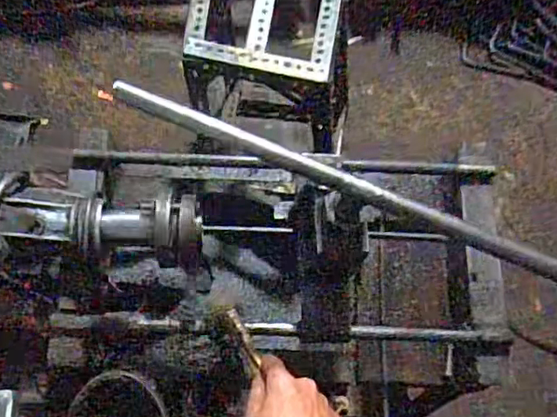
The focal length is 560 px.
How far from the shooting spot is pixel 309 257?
2.405 ft

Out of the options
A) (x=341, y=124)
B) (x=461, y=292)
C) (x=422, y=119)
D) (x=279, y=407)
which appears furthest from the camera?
(x=422, y=119)

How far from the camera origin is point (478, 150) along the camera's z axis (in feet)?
5.498

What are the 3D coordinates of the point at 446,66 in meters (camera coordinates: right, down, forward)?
(0.458, -0.387, 1.597)

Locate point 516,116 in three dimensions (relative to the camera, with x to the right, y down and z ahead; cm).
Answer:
(65.8, -25.6, 163.5)

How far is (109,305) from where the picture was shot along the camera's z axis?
639 millimetres

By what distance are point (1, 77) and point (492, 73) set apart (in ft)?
4.347

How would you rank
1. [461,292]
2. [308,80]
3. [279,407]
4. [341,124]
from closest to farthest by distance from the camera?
[279,407], [461,292], [308,80], [341,124]

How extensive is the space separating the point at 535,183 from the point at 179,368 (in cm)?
133.1

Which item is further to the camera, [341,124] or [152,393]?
[341,124]

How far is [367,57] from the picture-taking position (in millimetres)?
1558

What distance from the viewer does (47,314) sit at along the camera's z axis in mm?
630

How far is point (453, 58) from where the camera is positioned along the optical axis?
62.93 inches

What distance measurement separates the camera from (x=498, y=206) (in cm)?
153.4

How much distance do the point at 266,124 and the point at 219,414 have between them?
1035mm

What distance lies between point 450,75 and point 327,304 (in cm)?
108.2

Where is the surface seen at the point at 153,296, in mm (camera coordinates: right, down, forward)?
(-145, 101, 638)

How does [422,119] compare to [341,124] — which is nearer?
[341,124]

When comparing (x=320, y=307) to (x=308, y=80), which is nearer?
(x=320, y=307)

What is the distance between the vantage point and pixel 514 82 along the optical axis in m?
1.608

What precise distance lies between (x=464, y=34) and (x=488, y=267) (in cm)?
110.3

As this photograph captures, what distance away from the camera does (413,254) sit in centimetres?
72.6

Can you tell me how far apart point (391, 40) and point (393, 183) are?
0.883 metres
